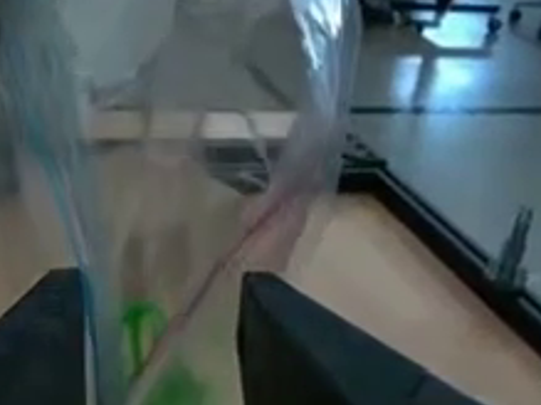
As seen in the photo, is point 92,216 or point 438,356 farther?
point 438,356

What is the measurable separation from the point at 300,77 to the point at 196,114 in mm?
19

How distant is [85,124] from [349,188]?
0.599 m

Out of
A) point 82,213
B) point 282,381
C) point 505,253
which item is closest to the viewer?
point 282,381

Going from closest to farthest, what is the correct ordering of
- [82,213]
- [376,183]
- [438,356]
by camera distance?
1. [82,213]
2. [438,356]
3. [376,183]

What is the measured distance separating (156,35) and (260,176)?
2.9 cm

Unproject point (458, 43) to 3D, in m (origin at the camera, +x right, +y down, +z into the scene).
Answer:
(0.893, -0.794, 4.260)

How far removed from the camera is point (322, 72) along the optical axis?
0.459ft

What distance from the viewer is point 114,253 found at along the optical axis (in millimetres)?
122

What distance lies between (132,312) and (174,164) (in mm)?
24

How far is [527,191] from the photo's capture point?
276.6 cm

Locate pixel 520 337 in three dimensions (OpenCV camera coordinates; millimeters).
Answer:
(153, 85, 566)

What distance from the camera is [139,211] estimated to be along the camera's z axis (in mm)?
125

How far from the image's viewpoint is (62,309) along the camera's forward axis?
0.088 metres

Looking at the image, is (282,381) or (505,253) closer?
(282,381)

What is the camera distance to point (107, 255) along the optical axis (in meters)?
0.121

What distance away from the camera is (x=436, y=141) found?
3026mm

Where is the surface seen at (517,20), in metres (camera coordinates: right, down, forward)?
(1.278, -0.980, 4.674)

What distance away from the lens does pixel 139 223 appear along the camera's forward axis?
0.410 feet

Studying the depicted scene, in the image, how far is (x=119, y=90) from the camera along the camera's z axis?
0.128 m

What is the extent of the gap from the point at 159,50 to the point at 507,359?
0.454 m

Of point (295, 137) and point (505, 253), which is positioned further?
point (505, 253)
